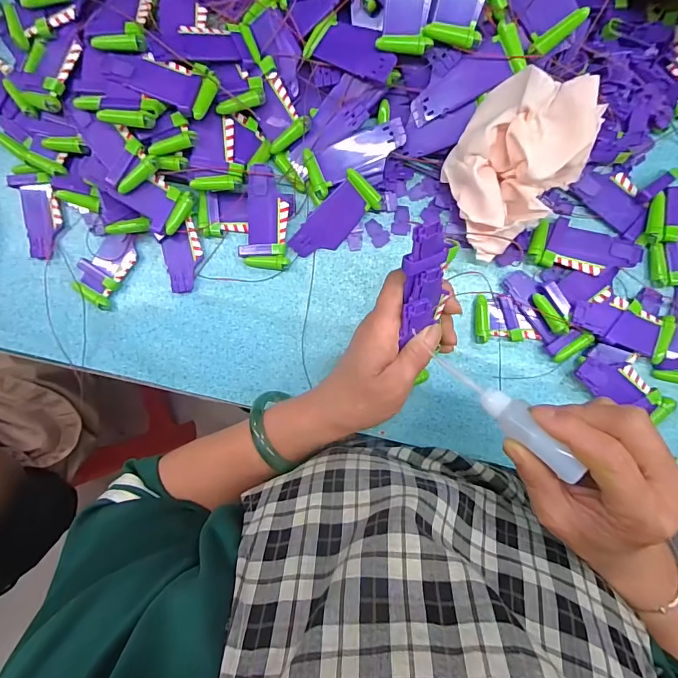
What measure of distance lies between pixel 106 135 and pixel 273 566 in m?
0.364

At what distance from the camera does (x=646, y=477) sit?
0.699 ft

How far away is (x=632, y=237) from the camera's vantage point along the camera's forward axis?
1.193 feet

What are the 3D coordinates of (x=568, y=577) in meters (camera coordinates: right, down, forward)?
(0.143, 0.148, 0.258)

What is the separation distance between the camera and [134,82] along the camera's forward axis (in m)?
0.337

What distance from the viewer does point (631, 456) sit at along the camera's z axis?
212 mm

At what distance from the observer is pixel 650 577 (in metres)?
0.281

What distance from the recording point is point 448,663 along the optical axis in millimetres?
179

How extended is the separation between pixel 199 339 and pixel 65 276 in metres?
0.149

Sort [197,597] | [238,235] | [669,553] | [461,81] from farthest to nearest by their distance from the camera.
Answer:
1. [238,235]
2. [461,81]
3. [669,553]
4. [197,597]

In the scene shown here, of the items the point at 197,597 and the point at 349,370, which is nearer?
the point at 197,597

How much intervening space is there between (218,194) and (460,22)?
241 mm

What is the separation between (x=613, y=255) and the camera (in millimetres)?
361

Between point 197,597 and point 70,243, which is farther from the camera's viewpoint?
point 70,243

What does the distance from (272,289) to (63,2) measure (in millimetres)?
292

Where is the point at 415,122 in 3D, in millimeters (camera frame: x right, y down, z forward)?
(66, -185, 356)

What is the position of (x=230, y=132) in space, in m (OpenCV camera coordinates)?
(-0.097, -0.185, 0.371)

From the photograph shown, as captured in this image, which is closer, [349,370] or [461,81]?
[349,370]

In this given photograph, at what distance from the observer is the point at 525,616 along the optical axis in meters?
0.235

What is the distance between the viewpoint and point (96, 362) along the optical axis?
1.372 ft

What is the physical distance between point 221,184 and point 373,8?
18.7 cm

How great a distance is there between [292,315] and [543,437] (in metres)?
0.246

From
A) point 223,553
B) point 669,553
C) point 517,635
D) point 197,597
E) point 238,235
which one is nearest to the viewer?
point 517,635
